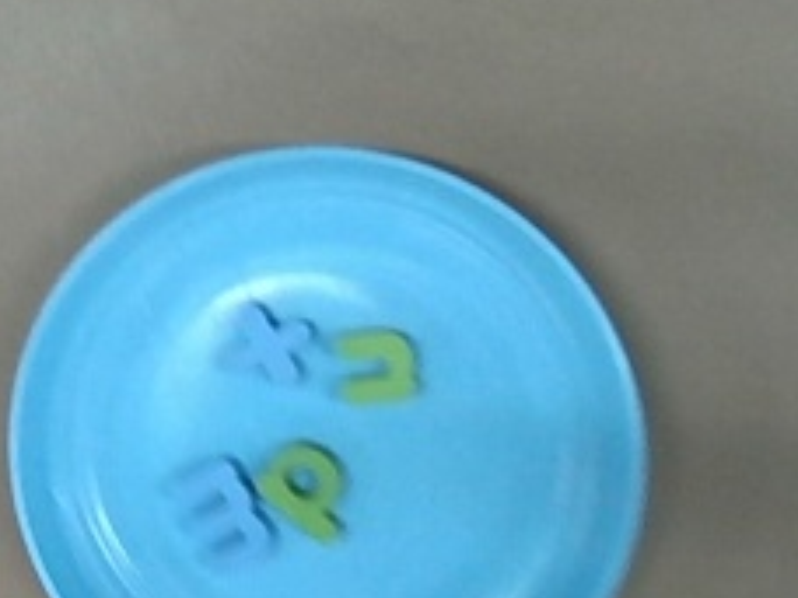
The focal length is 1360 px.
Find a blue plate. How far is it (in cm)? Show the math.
Pixel: (330, 424)
Endpoints: (12, 454), (645, 454)
Size in pixels = 645 - 12 = 633 px
Real size: about 20.0 cm
Depth = focal length * real size / size in pixels = 1360 * 20.0 / 633 = 43.0 cm
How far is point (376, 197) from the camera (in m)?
0.421
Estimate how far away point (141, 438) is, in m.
0.453
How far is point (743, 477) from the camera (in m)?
0.439
